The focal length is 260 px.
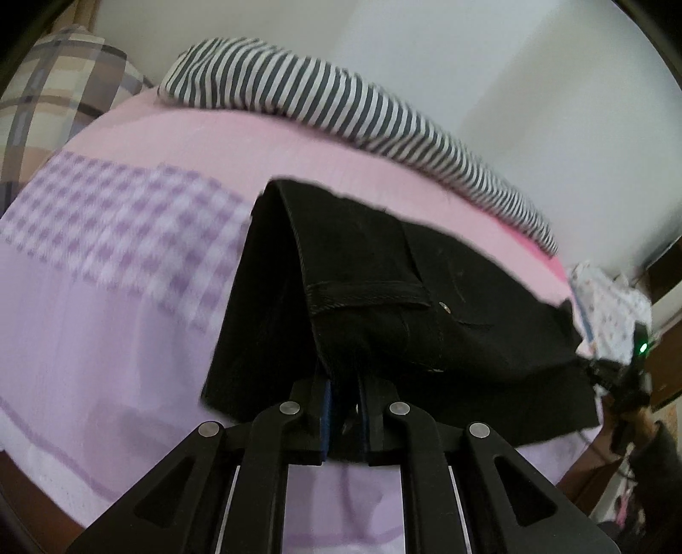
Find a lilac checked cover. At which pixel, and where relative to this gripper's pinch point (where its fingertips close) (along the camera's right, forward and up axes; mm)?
(119, 222), offset (-179, 20, 87)

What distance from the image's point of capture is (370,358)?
0.101m

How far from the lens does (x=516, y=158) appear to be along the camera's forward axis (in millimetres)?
500

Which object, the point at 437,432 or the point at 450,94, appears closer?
the point at 437,432

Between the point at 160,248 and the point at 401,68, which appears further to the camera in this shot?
the point at 401,68

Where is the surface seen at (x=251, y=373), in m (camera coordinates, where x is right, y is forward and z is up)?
(-0.051, 0.137, -0.049)

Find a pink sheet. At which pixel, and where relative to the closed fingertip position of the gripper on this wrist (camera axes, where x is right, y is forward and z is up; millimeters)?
(255, 141), offset (-104, 139, 210)

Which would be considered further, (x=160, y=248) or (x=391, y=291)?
(x=160, y=248)

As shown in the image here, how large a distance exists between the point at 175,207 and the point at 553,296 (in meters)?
0.717

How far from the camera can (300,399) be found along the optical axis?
8.2 cm

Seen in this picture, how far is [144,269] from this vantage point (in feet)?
0.486

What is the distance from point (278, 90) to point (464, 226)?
0.350 metres

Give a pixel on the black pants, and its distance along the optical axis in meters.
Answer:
(418, 298), 0.110 meters

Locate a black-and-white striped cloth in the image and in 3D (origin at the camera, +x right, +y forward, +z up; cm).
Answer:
(323,89), at (-2.4, 27.6, 26.3)

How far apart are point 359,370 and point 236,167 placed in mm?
238

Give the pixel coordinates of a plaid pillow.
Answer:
[51,98]

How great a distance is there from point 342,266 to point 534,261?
0.613 meters

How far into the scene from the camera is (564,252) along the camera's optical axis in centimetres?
74.7

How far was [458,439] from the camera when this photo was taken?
63 mm

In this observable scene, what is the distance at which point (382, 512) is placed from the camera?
0.133 m

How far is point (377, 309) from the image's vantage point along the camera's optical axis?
4.08 inches

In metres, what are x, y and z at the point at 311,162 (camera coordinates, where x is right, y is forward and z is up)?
(-0.037, 0.293, 0.152)
